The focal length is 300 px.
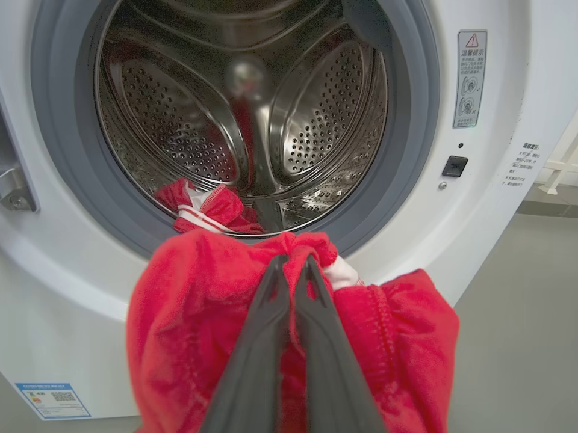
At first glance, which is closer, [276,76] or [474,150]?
[474,150]

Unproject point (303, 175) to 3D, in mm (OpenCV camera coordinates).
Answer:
(32, -87, 632)

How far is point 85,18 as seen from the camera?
0.592 feet

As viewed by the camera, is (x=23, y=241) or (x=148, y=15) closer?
(x=23, y=241)

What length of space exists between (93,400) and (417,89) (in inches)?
21.37

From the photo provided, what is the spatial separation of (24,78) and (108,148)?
0.091 meters

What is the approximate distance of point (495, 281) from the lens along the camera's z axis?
86.1 cm

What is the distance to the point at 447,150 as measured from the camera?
27.5 centimetres

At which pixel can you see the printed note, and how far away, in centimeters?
(520, 164), 27.4 centimeters

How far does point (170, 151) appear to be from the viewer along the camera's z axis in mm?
539

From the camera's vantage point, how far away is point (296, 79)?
1.686 ft

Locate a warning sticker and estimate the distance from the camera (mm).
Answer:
(470, 79), 237 mm

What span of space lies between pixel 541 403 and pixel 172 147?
87.6 cm

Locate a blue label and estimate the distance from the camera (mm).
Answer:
(52, 400), 393 mm

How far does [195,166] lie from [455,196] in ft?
1.466

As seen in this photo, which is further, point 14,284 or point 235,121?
point 235,121

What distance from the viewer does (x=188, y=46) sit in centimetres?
46.0

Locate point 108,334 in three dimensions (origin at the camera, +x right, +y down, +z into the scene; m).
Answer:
(-0.198, 0.130, 0.328)

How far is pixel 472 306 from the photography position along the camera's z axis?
2.494ft

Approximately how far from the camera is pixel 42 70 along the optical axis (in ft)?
0.632
